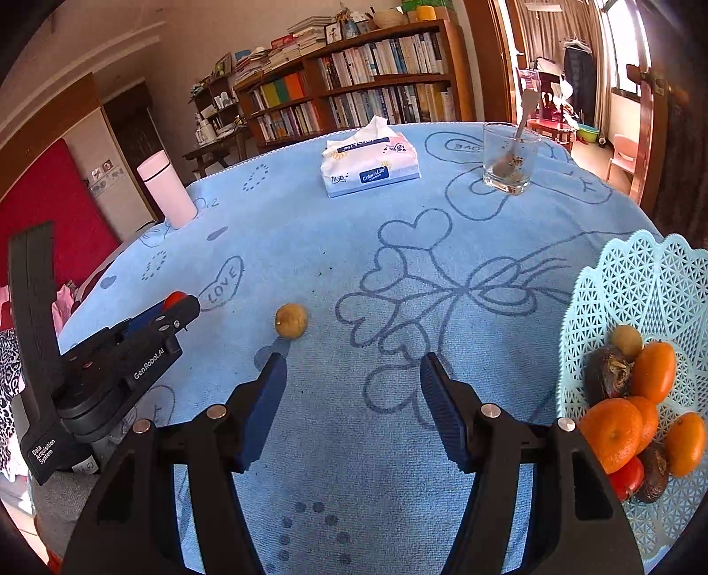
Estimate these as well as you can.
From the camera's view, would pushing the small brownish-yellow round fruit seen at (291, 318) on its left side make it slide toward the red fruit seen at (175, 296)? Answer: No.
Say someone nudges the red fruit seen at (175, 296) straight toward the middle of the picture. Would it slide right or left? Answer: Right.
